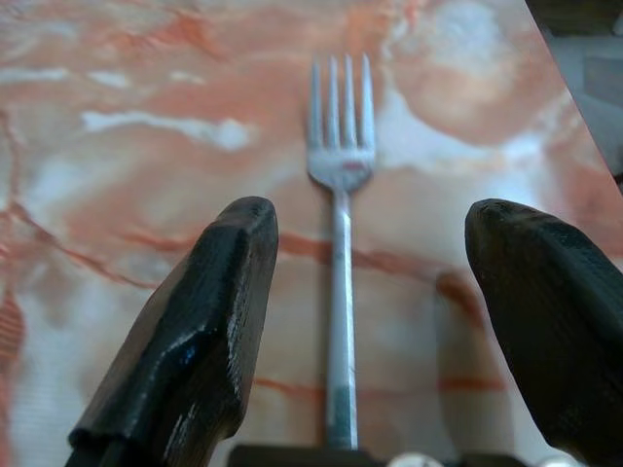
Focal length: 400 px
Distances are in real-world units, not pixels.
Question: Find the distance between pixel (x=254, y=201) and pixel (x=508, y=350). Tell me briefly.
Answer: 6.5 centimetres or so.

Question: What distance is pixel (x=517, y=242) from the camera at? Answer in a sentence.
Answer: I'd say 7.8 centimetres.

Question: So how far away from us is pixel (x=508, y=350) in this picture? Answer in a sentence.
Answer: Its depth is about 8.3 centimetres.

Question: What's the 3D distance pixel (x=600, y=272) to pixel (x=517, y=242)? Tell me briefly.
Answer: Looks like 1.7 centimetres.

